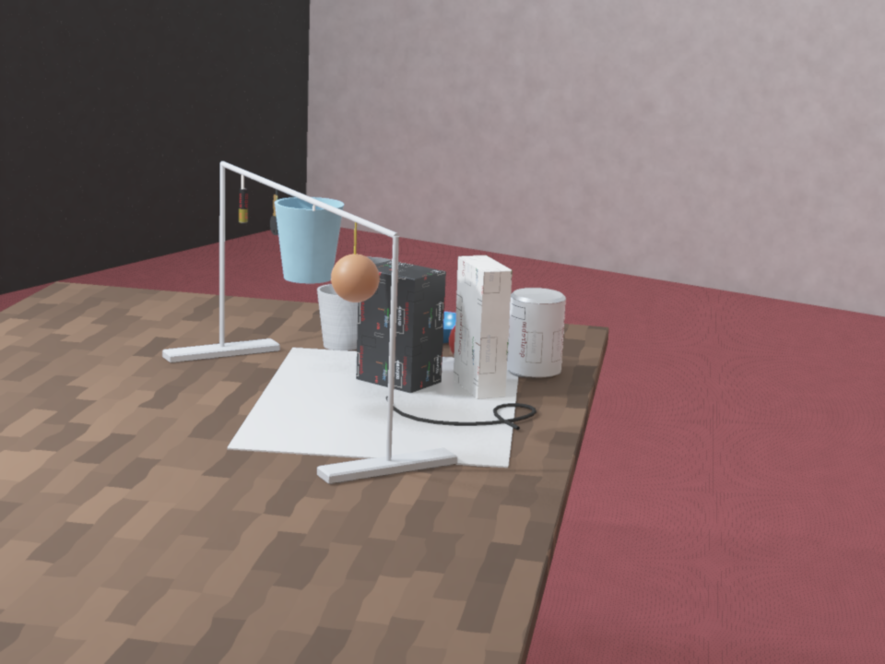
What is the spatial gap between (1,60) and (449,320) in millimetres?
3009

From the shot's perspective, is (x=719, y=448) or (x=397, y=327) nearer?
(x=397, y=327)

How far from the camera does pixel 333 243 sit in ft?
6.04

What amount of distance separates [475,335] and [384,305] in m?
0.12

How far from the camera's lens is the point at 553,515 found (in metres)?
1.59

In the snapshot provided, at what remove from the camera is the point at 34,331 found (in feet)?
7.19

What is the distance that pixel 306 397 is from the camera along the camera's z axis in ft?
6.35

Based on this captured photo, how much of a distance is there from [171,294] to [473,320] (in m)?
0.67

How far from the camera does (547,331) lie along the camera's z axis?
2.04 meters

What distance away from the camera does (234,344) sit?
2125 millimetres

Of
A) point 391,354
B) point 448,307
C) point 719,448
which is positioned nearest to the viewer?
point 391,354

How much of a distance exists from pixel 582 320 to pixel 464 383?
299.3cm

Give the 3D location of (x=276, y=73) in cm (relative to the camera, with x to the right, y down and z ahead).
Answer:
(-65.3, -101.4, 601.9)

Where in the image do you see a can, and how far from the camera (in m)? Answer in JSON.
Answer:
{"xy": [536, 333], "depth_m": 2.035}

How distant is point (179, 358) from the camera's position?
206.9cm

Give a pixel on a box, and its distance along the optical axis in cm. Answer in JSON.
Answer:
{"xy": [482, 326], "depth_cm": 193.5}

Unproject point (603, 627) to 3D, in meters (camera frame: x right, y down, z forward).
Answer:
(0.293, 0.539, 2.799)

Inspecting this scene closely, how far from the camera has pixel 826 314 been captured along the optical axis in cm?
516.8

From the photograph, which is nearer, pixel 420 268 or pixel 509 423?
pixel 509 423
